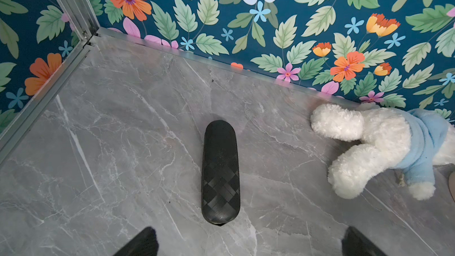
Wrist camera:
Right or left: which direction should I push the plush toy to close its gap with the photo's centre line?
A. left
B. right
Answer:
A
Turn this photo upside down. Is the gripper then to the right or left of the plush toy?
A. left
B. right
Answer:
B
